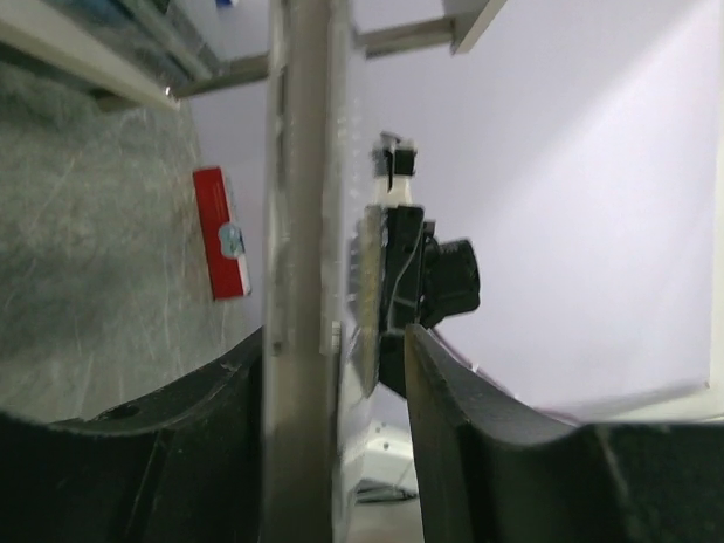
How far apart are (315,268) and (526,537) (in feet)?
0.19

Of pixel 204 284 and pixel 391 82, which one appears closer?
pixel 204 284

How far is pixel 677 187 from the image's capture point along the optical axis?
2.650ft

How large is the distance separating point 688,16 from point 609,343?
1.873 ft

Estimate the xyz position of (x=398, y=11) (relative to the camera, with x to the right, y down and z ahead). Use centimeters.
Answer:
(5.6, -40.3, 70.8)

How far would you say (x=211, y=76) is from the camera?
1.347 ft

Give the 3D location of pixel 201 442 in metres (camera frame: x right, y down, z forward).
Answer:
(-0.025, 0.027, 0.072)

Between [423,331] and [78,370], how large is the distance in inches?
11.60

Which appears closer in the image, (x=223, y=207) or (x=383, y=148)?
(x=383, y=148)

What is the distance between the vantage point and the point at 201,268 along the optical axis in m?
0.60

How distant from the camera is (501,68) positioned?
73.3 centimetres

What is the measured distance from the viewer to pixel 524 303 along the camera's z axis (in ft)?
2.73

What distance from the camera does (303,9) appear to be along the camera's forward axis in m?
0.09

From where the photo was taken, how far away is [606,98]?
760 millimetres

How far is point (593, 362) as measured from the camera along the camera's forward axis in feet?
2.88

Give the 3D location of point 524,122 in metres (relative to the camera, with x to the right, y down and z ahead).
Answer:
(0.269, -0.247, 0.756)

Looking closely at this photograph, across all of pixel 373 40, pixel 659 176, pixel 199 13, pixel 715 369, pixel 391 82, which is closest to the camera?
pixel 199 13

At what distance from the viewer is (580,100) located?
2.482 ft

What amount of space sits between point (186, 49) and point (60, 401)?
0.27 metres

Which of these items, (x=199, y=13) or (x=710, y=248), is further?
(x=710, y=248)

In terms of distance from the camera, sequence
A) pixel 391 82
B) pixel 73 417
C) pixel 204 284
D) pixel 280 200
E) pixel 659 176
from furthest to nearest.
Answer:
pixel 659 176 > pixel 391 82 > pixel 204 284 > pixel 73 417 > pixel 280 200

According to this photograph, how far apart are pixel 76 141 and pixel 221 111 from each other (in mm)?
376

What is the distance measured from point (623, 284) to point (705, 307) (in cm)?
18.6
